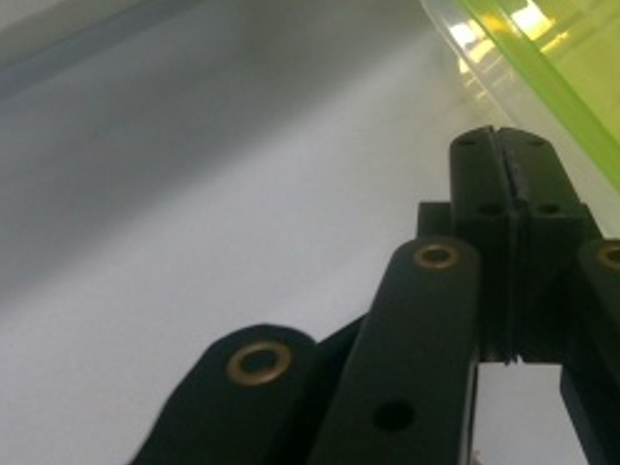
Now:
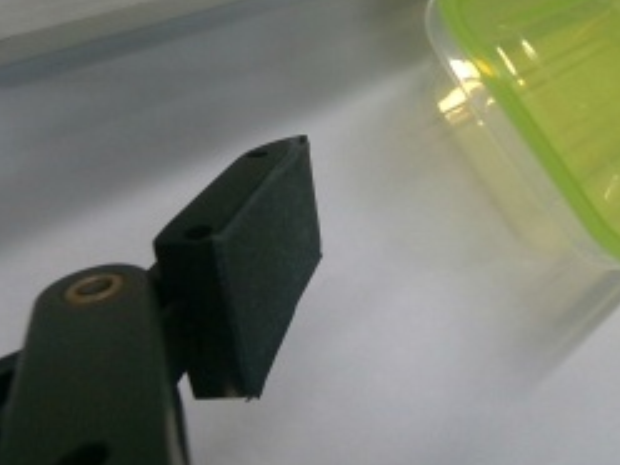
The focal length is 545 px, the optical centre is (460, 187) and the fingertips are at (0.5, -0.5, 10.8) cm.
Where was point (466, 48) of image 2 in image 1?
[471, 6]
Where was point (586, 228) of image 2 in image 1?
out of view
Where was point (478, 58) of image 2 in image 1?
[489, 17]
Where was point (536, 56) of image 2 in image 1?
out of view
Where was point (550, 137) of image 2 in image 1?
[598, 111]
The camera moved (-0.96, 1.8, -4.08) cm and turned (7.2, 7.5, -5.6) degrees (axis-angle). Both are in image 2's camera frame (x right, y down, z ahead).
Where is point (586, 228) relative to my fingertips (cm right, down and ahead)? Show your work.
Match in image 1: out of view, so can't triangulate
Depth ≈ 14.7 cm
Right of the camera = (x - centre x) · depth / focal length = (586 - 460) · 14.7 / 545 = 3.4 cm
Down from the camera = (y - centre y) · depth / focal length = (228 - 187) · 14.7 / 545 = 1.1 cm
Offset = (right, down, depth) - fingertips = (3.4, 1.1, 14.7) - (0.5, -0.5, 10.8) = (2.9, 1.6, 3.9) cm
Between the fingers? no
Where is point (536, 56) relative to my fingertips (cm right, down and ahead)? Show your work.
Match in image 1: out of view, so can't triangulate
Depth ≈ 22.3 cm
Right of the camera = (x - centre x) · depth / focal length = (536 - 460) · 22.3 / 545 = 3.1 cm
Down from the camera = (y - centre y) · depth / focal length = (56 - 187) · 22.3 / 545 = -5.4 cm
Offset = (right, down, depth) - fingertips = (3.1, -5.4, 22.3) - (0.5, -0.5, 10.8) = (2.6, -4.9, 11.5) cm
Between the fingers? no
